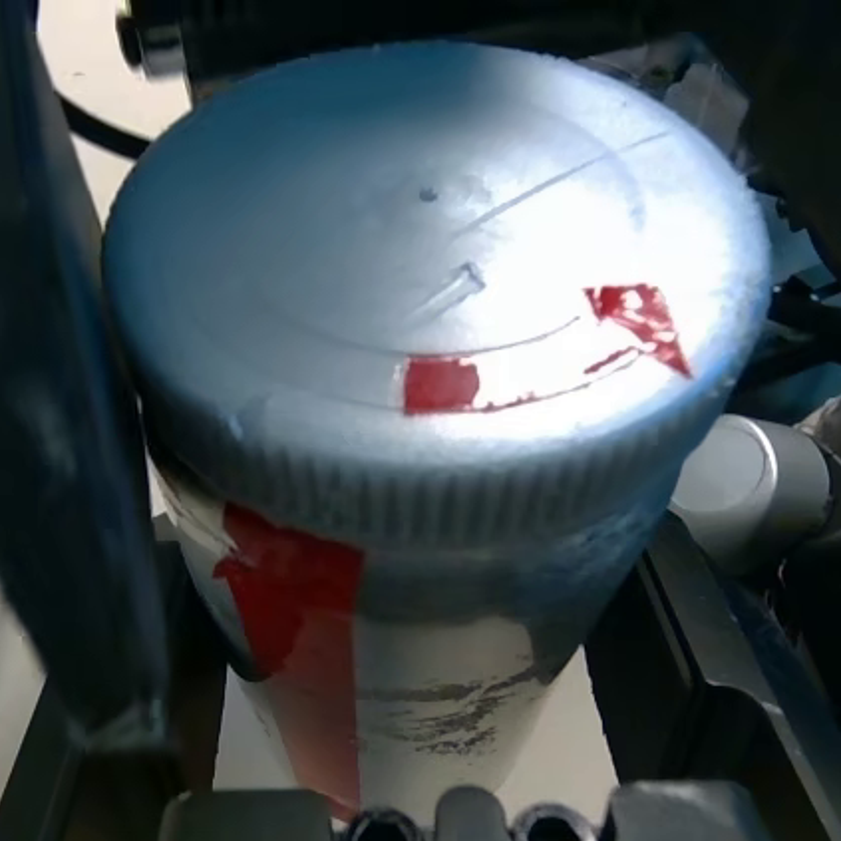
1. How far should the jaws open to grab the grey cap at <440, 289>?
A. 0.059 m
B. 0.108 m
A. 0.059 m
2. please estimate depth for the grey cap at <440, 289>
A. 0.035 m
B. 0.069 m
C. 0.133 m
B. 0.069 m
